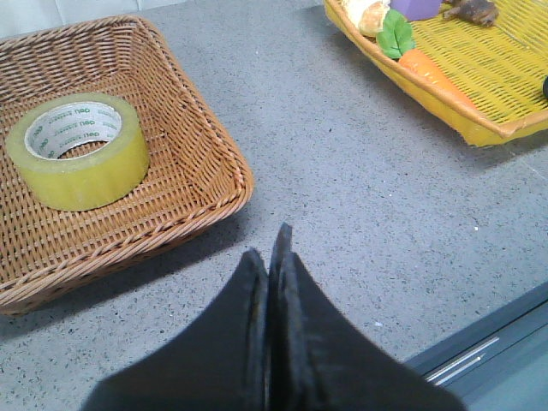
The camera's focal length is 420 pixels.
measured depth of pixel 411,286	34.2 centimeters
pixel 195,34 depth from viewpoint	62.3 centimeters
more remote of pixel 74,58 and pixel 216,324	pixel 74,58
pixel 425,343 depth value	31.1 centimeters
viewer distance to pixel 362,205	40.0 centimeters
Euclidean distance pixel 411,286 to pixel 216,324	29.5 centimeters
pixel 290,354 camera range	7.3 centimeters
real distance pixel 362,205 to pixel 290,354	33.7 centimeters
